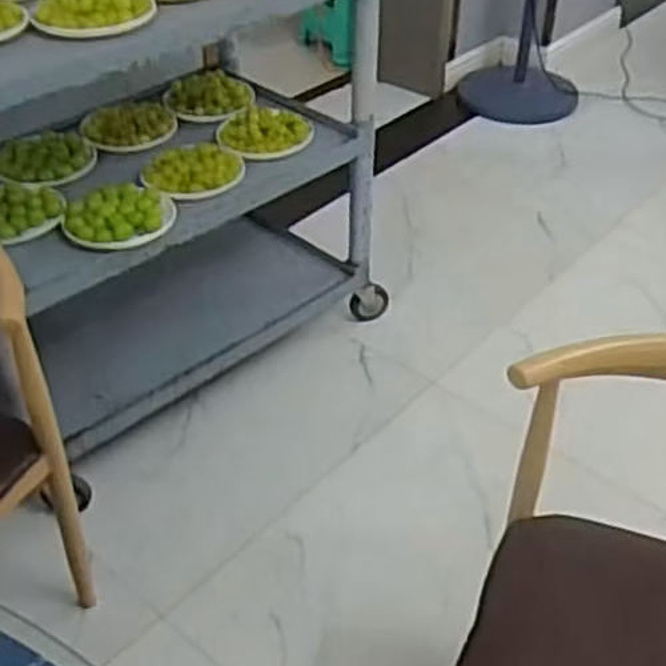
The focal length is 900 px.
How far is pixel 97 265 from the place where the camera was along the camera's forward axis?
1.56 m

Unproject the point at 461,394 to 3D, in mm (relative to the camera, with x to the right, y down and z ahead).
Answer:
(286, 137, 2016)

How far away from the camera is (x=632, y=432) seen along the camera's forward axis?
1.93 metres

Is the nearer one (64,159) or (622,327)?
(64,159)

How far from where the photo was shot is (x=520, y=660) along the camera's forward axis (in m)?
1.07

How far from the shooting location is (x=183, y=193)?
1673 mm

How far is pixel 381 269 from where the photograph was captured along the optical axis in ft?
7.97

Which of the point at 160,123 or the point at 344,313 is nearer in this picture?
the point at 160,123

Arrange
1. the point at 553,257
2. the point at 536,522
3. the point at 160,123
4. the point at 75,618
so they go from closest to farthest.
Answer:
the point at 536,522 → the point at 75,618 → the point at 160,123 → the point at 553,257

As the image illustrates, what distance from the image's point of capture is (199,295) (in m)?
1.99

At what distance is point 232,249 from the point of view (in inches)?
82.78

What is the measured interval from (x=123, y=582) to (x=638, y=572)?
896 millimetres

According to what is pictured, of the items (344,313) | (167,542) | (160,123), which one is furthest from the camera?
(344,313)

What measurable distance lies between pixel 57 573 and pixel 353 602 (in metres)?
0.51

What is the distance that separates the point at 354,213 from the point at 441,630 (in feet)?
2.96

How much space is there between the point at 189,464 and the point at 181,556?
9.74 inches

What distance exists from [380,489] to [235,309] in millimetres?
506

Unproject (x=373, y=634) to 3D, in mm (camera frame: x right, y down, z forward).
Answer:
(69, 516, 1556)

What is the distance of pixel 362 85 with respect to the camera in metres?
1.85

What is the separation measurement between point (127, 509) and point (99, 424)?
178mm

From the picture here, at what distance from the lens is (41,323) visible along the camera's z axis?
1777mm

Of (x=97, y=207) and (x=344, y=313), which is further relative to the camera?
(x=344, y=313)

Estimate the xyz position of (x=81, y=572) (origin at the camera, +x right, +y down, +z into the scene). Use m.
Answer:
(-0.429, 0.407, 1.537)
